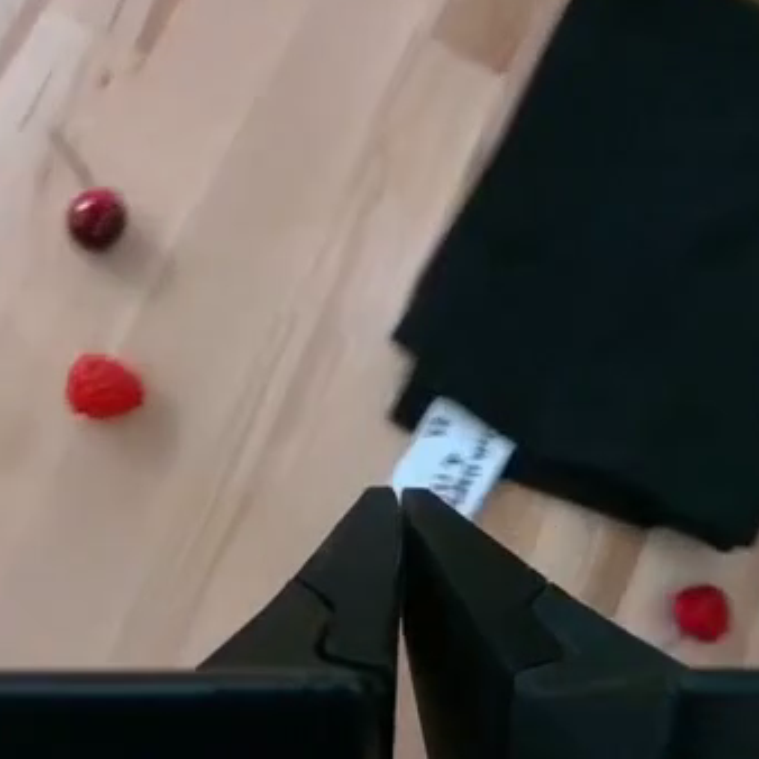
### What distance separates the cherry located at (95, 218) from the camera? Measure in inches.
10.2 inches

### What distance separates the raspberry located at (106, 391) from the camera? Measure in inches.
9.9 inches

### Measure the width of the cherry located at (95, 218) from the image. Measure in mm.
21 millimetres

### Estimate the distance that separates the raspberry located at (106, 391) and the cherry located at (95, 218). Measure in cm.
6.3 centimetres

